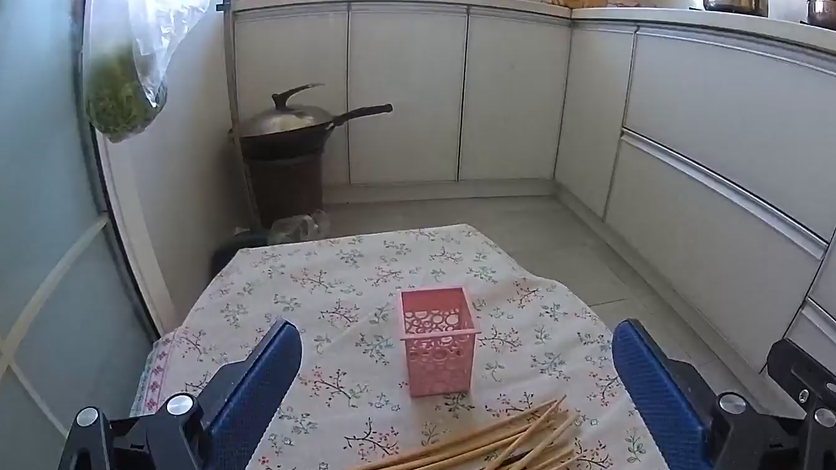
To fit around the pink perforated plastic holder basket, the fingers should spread 0.068 meters.
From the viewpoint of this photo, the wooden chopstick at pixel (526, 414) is 0.372 meters away.
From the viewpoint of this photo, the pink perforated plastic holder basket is 0.416 meters away.
